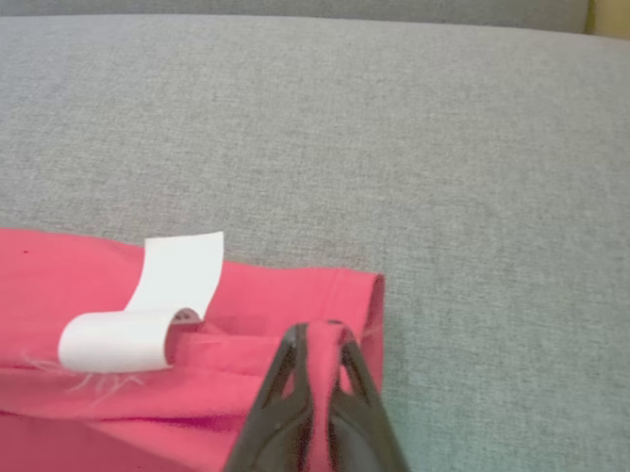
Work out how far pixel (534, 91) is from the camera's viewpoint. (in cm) 25.2 cm.
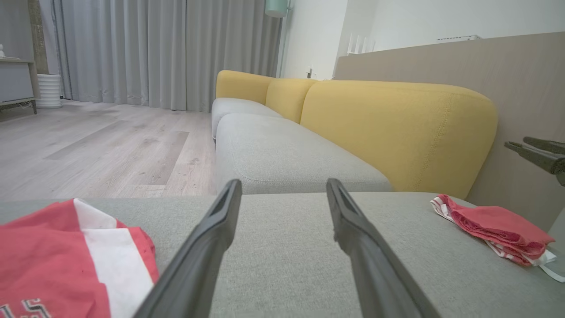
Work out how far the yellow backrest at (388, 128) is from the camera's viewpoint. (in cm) 83.2 cm.
